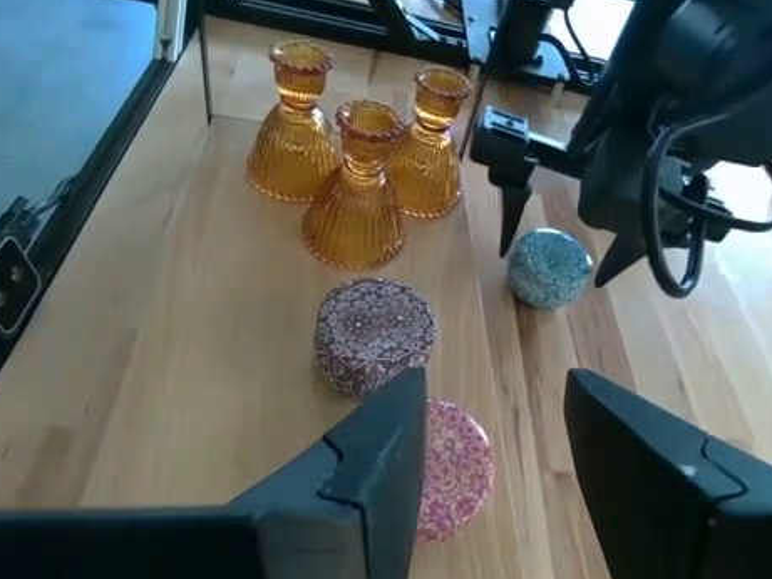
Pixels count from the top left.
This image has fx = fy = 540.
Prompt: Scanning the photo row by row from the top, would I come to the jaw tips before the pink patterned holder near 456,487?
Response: yes

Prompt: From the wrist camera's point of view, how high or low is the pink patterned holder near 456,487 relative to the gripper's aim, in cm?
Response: down by 10.6

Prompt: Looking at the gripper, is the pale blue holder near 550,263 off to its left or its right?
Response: right

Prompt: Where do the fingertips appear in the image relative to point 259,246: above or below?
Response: below

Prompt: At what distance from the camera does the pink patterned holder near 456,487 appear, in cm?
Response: 23.6

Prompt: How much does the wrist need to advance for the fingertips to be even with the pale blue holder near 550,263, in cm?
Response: 29.6

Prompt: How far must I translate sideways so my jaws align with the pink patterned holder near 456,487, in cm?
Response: left by 1.0

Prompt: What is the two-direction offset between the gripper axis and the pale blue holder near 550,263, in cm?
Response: right by 6.1, down by 6.6

